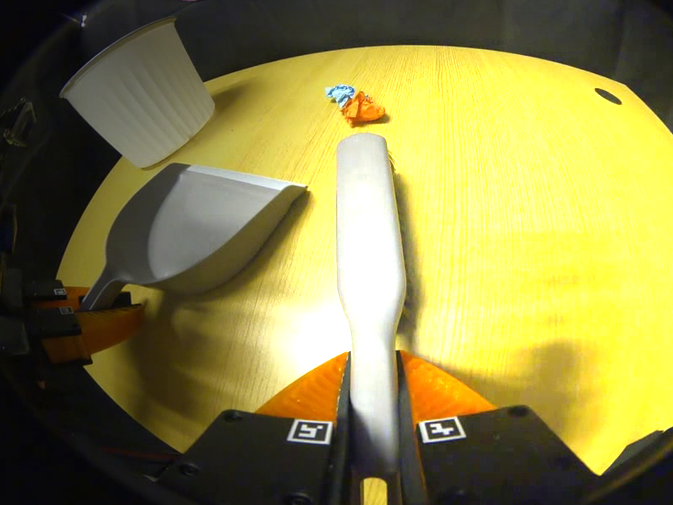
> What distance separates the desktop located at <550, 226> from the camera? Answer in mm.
about 158mm
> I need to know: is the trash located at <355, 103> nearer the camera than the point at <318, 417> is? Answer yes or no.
no
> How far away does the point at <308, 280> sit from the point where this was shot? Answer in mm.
about 191mm
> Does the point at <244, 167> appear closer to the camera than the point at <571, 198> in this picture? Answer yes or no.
no
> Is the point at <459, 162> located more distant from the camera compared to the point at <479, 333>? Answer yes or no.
yes
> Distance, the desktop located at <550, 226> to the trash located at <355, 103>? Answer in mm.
about 229mm
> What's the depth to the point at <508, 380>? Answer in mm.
about 124mm
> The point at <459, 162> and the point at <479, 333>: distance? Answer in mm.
about 160mm
